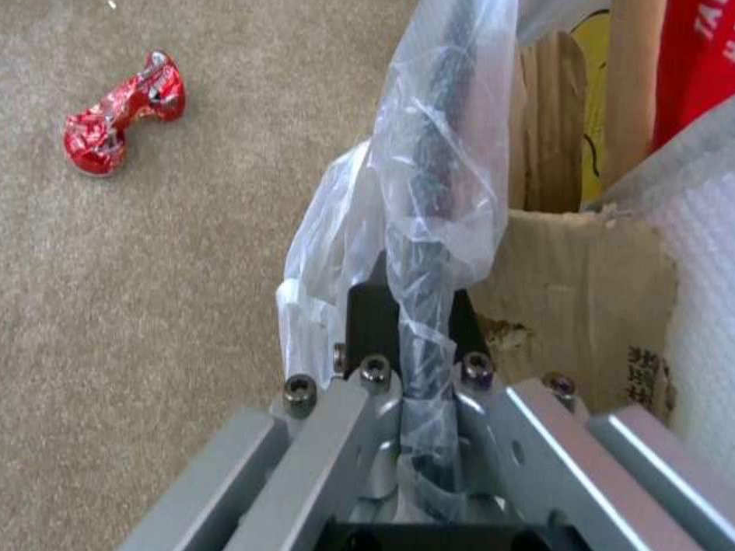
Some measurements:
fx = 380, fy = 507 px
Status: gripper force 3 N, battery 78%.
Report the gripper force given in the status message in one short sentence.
The gripper force is 3 N.
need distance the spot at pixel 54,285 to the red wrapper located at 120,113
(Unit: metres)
The 3D distance between the spot at pixel 54,285 and the red wrapper located at 120,113 comes to 0.141 meters.
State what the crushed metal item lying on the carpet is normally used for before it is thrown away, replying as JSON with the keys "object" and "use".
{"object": "drink can", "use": "holding a beverage"}
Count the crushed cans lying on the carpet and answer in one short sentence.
There is one crushed can on the carpet.
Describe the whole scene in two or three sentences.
A metal gripper is at the bottom of the view, with a dark, long item wrapped in clear plastic between its jaws. To the right is a cluster of cardboard, brown pieces, bubble wrap and something bright red. On the left, a crumpled red can lies on a beige carpet.
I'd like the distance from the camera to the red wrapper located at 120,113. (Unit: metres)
The depth at the red wrapper located at 120,113 is 0.381 meters.
